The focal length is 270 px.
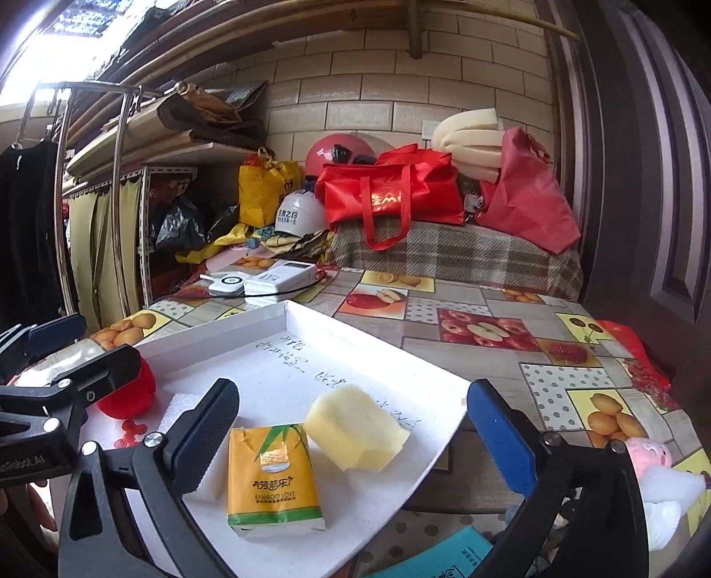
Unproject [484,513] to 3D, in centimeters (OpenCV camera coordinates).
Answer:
(8.9, 14.3, 12.7)

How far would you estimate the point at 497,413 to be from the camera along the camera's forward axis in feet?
0.265

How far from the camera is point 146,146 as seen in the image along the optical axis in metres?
0.609

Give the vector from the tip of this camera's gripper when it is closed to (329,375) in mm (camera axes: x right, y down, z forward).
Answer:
(-25, 37, 140)

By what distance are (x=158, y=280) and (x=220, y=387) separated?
113.1 centimetres

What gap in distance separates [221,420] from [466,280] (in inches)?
27.87

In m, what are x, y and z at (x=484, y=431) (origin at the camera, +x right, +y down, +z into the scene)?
(0.050, 0.049, 0.087)

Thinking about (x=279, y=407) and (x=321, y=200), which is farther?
(x=321, y=200)

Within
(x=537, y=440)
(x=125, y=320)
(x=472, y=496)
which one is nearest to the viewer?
(x=537, y=440)

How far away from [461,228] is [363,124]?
60.3 centimetres

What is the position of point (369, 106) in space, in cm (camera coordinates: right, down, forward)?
(6.6, -77.5, 88.5)

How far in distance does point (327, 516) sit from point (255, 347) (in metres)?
0.215

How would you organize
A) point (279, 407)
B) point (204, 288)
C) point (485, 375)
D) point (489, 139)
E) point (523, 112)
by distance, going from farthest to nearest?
point (523, 112)
point (489, 139)
point (204, 288)
point (485, 375)
point (279, 407)

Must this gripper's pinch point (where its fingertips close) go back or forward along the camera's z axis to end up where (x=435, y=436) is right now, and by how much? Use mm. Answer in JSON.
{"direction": "forward", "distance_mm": 67}

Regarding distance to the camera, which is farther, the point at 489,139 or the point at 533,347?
the point at 489,139

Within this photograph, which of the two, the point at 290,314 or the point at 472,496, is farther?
the point at 290,314

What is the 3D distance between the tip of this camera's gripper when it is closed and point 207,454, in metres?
0.077

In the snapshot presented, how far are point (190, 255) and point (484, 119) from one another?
1.145 meters

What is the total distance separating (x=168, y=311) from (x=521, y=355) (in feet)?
1.725

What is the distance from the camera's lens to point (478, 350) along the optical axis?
1.086 ft

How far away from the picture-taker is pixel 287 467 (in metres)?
0.133

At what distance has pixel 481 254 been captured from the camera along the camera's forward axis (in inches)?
25.73

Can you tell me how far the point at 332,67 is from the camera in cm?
84.7

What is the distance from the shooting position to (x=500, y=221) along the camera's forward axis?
0.642 meters

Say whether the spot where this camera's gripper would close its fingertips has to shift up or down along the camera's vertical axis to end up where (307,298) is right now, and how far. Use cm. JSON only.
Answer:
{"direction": "up", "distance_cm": 4.2}

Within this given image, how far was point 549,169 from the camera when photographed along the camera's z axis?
0.552 meters

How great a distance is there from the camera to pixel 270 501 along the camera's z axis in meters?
0.112
